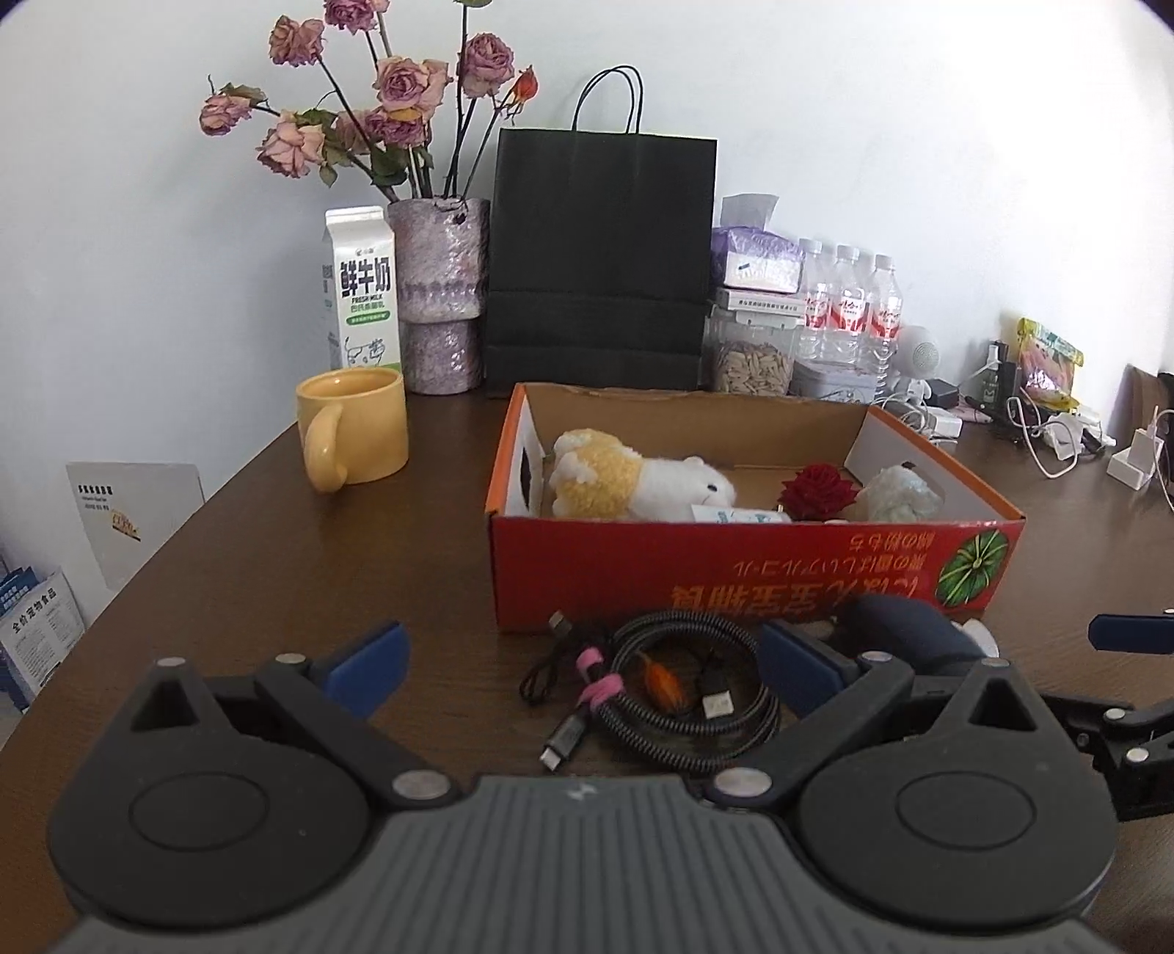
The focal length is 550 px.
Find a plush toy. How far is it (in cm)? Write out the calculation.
Location: (601, 478)
Opposite edges: (552, 472), (727, 480)
Apparent span = sqrt((727 - 552)^2 + (480 - 472)^2) = 175 px
Real span: about 11.7 cm
Depth = focal length * real span / apparent span = 550 * 11.7 / 175 = 36.8 cm
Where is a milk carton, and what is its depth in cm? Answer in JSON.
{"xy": [360, 243], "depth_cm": 51.6}
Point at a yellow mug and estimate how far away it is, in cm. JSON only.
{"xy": [352, 415], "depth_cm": 40.0}
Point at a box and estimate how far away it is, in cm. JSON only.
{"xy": [580, 568], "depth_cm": 25.8}
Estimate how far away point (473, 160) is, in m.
0.601
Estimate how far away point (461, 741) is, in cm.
21.5
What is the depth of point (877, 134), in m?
0.596
